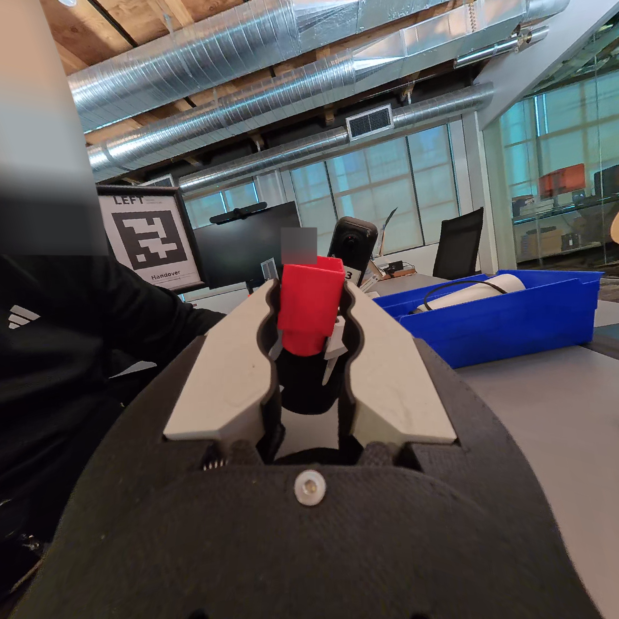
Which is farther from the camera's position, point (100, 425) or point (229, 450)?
point (100, 425)

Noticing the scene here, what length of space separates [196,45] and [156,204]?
2413 millimetres

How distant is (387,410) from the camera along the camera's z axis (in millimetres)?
68

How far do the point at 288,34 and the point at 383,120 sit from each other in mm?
2252

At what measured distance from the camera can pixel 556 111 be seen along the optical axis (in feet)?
13.165

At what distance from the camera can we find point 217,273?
4064 millimetres

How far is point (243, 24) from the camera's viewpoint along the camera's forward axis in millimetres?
2107

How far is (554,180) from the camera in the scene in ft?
13.405

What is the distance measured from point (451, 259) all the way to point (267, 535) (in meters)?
1.839

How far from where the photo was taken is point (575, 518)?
172 millimetres

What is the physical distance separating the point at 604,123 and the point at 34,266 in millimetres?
6461

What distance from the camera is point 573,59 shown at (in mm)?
3323

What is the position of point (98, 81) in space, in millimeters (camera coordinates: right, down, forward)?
(-1876, -2028, 2309)

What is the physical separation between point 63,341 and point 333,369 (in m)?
0.342

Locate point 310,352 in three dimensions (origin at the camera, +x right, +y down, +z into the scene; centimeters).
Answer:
(0.1, 2.5, 15.5)

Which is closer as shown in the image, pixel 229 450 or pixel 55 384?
pixel 229 450

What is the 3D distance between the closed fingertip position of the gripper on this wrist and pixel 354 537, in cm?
12.1

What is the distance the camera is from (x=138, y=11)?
2.317 metres

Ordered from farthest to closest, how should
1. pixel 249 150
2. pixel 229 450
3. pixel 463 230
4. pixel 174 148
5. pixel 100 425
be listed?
pixel 249 150
pixel 174 148
pixel 463 230
pixel 100 425
pixel 229 450

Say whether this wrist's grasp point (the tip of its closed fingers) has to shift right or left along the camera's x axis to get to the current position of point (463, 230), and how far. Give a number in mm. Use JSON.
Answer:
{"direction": "right", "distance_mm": 920}

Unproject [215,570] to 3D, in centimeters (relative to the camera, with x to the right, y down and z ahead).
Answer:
(-1.4, 4.0, 4.0)

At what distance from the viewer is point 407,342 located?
0.091 meters

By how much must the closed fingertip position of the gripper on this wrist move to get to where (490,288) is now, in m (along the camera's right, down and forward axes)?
(0.342, -0.025, 0.339)

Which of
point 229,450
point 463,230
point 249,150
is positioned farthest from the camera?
point 249,150

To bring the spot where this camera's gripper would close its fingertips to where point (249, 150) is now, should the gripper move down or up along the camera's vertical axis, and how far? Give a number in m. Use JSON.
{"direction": "up", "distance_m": 2.809}

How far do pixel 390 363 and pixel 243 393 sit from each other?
0.046 m
